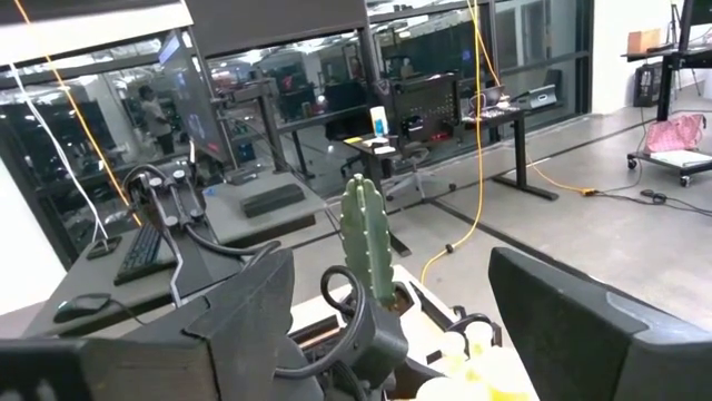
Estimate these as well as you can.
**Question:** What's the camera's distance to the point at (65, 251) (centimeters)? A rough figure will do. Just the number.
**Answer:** 308

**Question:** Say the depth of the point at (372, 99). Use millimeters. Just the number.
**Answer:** 3662

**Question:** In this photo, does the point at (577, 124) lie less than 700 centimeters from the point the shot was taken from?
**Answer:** Yes

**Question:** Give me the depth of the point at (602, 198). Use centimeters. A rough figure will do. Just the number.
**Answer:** 270

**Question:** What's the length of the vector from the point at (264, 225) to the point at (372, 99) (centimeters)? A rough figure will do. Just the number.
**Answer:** 292

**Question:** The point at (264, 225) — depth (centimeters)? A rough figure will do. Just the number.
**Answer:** 98

